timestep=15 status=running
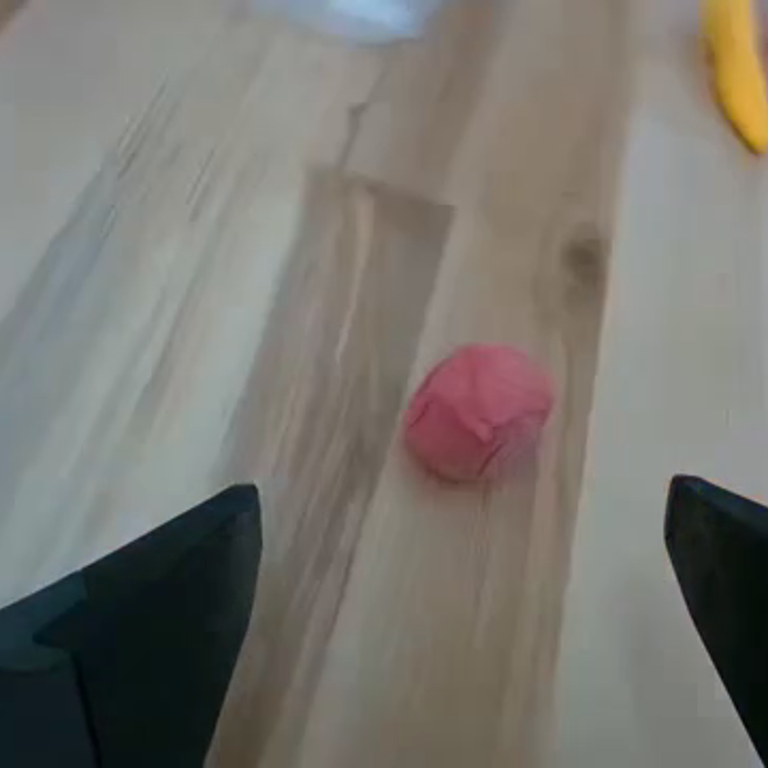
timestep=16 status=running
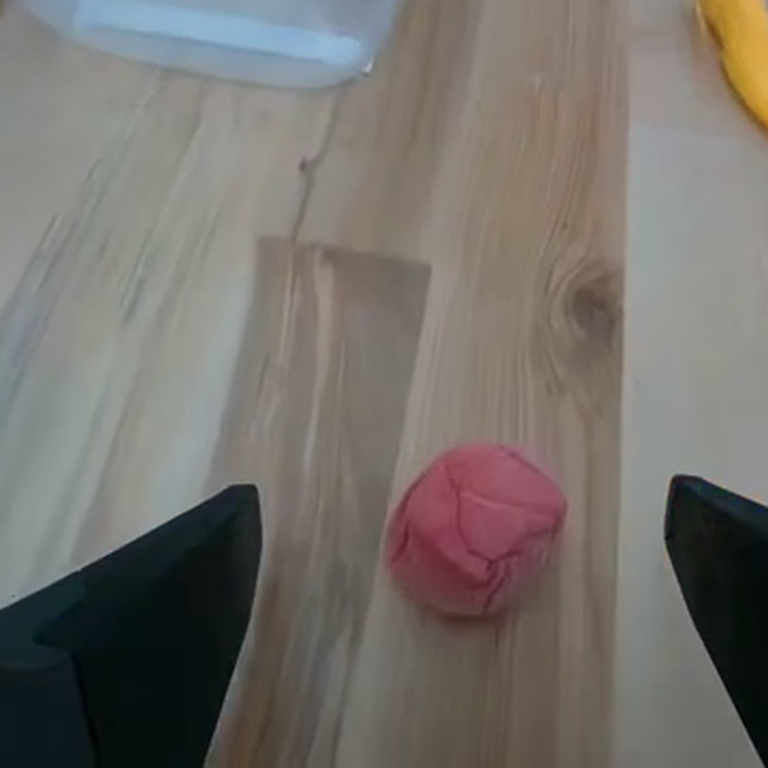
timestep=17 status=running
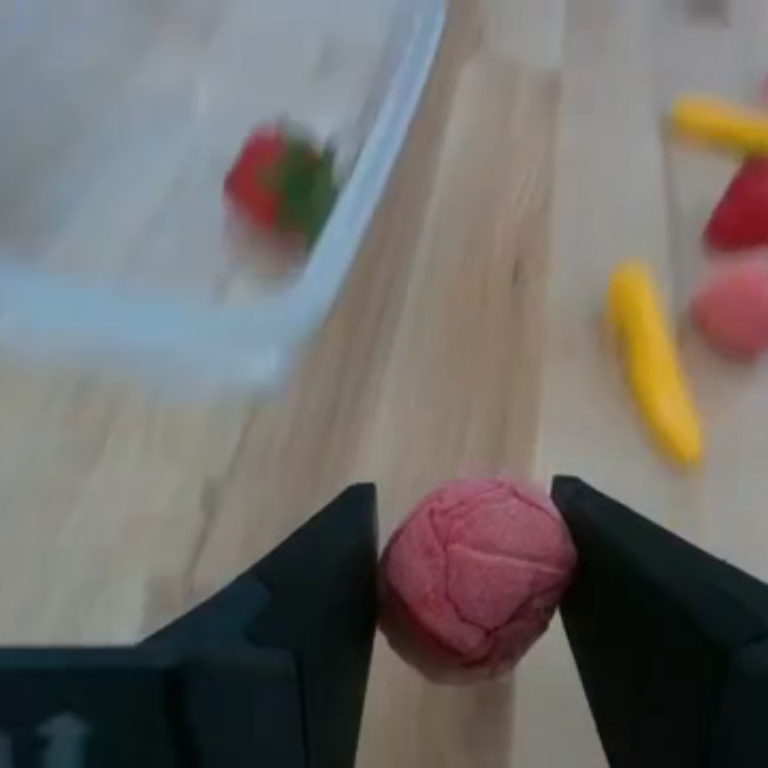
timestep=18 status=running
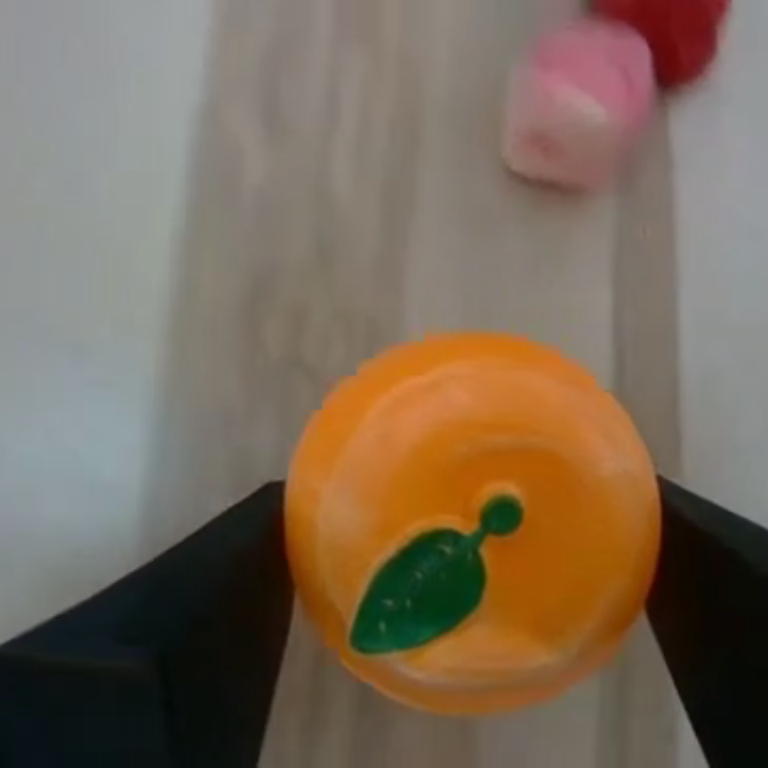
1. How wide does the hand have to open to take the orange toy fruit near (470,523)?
Around 4.7 cm, I'd say.
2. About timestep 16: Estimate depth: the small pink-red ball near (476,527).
About 10.6 cm from the camera.
